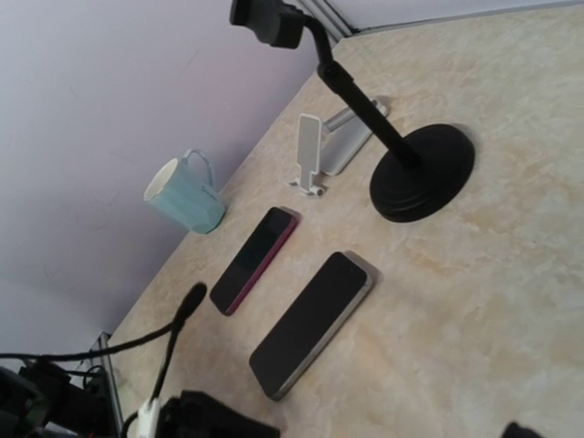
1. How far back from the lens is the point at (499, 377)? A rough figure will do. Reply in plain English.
In camera coordinates, the point at (499, 377) has a depth of 11 inches.
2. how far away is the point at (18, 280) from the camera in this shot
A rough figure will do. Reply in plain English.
The z-distance from the camera to the point at (18, 280) is 29 inches.
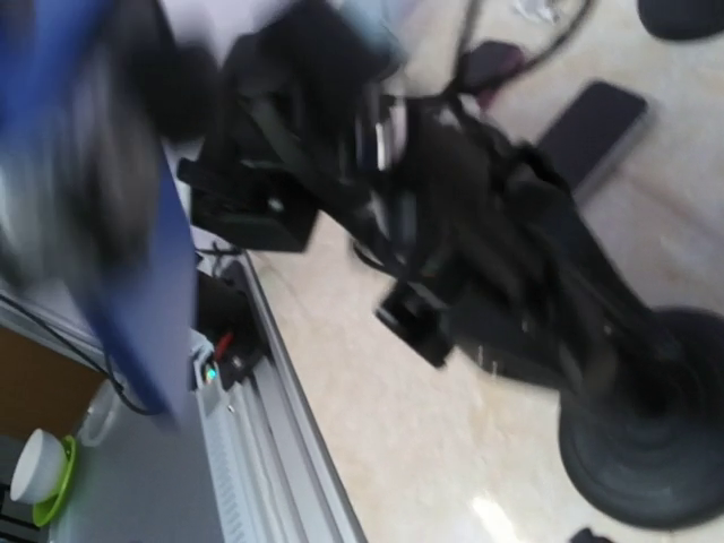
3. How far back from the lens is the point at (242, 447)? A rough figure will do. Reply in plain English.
In camera coordinates, the point at (242, 447) has a depth of 20 inches.
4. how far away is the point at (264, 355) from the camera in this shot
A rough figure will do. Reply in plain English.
The z-distance from the camera to the point at (264, 355) is 23 inches.
